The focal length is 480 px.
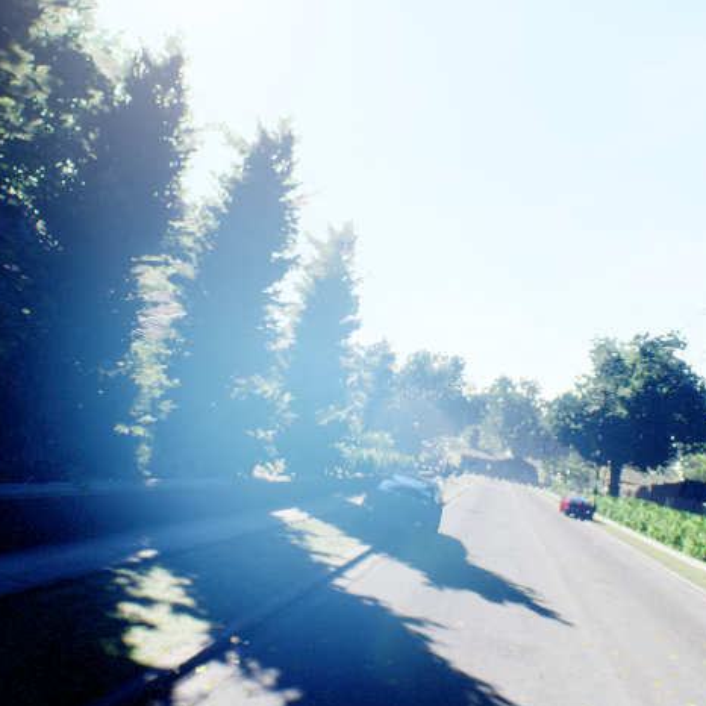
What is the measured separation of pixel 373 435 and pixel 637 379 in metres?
44.7

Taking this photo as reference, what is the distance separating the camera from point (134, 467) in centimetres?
847

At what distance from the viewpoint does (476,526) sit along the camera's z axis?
1953 cm

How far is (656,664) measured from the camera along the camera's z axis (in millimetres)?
7521

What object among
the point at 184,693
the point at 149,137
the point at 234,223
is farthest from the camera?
the point at 234,223

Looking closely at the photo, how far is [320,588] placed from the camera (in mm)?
7874

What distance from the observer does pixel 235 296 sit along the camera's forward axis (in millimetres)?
12914

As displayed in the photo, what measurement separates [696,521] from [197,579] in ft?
85.1

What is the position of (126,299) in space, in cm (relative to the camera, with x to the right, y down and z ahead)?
(-425, -104, 917)

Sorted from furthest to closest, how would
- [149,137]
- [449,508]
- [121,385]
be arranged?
[449,508] → [149,137] → [121,385]

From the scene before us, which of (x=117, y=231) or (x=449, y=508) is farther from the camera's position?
(x=449, y=508)

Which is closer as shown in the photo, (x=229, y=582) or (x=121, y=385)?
(x=229, y=582)

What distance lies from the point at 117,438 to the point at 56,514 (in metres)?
1.56

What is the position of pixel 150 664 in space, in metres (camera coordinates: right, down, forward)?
(-1.76, 2.70, 4.44)

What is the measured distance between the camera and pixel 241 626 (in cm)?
563

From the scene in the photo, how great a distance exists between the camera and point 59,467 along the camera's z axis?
25.3 feet

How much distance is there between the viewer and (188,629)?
5257 mm

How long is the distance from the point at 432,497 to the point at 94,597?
9.58 m

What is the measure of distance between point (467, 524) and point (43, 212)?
17456 millimetres

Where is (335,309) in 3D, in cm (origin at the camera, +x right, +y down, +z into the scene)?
(-64, -169, 1822)

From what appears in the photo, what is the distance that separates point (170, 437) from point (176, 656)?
762 cm

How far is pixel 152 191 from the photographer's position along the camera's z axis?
8776mm

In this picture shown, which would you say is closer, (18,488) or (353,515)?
(18,488)
